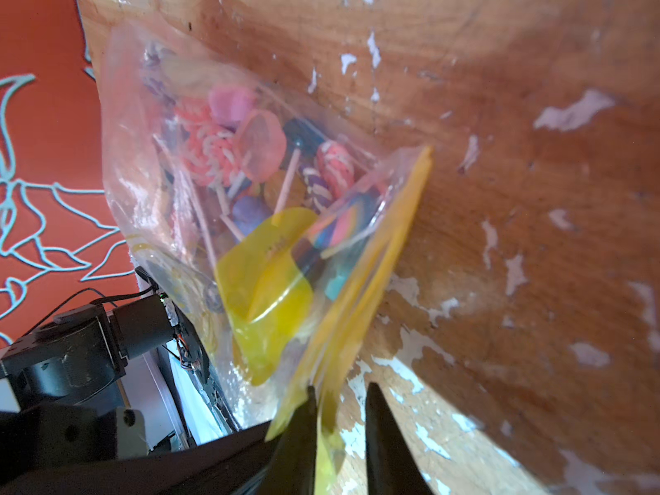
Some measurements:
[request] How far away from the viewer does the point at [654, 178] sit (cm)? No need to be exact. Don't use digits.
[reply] Five centimetres
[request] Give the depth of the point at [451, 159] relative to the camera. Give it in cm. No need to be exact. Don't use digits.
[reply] Seven centimetres
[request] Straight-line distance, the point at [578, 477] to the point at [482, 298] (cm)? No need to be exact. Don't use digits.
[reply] Five centimetres
